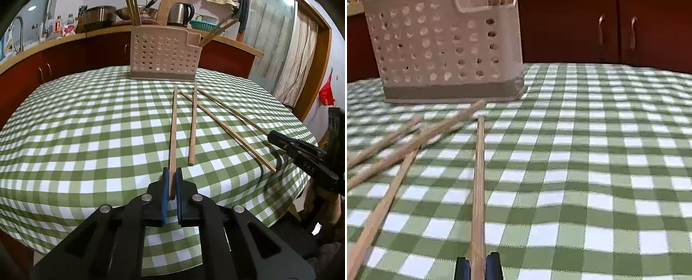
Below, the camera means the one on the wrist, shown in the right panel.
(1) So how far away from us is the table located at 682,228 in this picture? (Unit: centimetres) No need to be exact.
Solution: 15
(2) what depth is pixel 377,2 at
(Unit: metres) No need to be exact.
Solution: 0.33
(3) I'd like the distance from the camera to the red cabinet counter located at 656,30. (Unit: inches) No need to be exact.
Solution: 24
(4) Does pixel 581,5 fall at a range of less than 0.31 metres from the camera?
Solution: no
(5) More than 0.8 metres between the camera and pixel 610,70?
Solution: no
